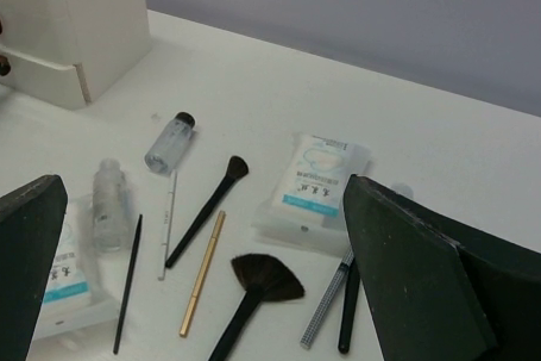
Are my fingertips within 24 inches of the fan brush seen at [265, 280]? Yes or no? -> yes
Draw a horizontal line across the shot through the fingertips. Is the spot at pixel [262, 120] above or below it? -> In the shot, the spot at pixel [262, 120] is above the fingertips.
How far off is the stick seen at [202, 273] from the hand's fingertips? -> Estimated at 14.7 inches.
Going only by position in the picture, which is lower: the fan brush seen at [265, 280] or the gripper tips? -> The fan brush seen at [265, 280] is lower in the picture.
